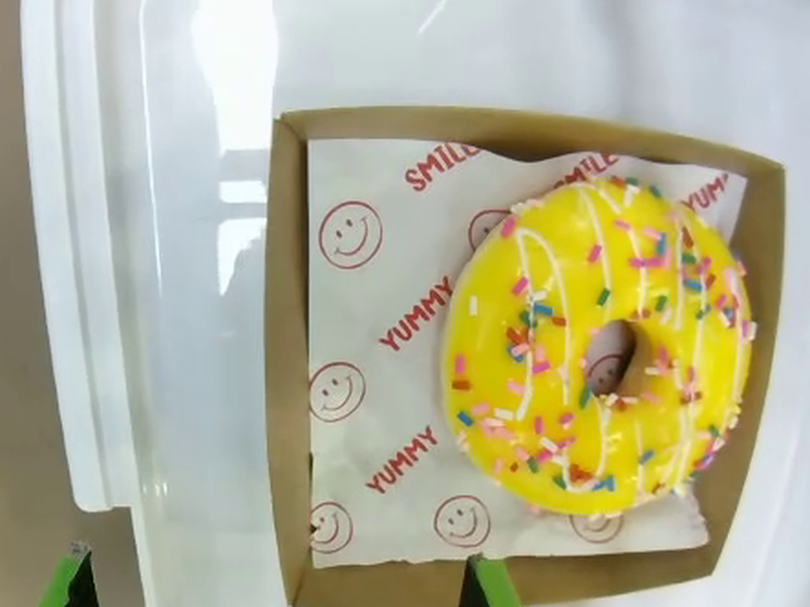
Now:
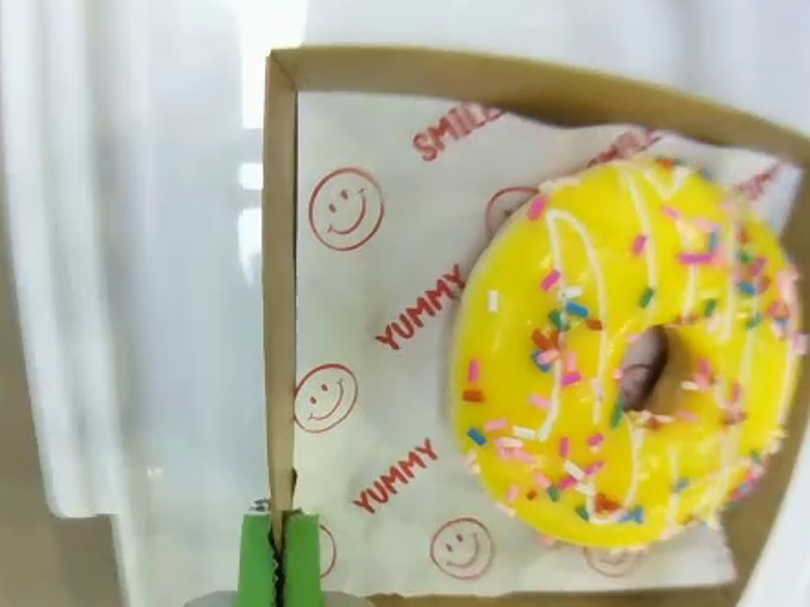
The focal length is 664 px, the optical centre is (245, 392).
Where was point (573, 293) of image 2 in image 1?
[539, 296]
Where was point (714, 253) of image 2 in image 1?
[662, 257]
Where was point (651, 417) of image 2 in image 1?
[618, 399]
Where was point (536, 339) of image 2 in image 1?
[510, 335]
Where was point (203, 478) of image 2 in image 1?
[217, 470]
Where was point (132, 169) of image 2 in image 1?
[145, 195]
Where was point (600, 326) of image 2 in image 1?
[564, 322]
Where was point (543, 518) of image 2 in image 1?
[527, 488]
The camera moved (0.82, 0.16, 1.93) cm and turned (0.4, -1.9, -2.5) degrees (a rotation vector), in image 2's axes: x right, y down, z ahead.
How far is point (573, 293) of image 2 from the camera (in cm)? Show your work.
Match in image 1: (539, 296)
Lens distortion: too large to triangulate
Estimated depth: about 11.9 cm
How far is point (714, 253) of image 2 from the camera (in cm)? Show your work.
Match in image 1: (662, 257)
Lens distortion: too large to triangulate
Estimated depth: about 11.1 cm
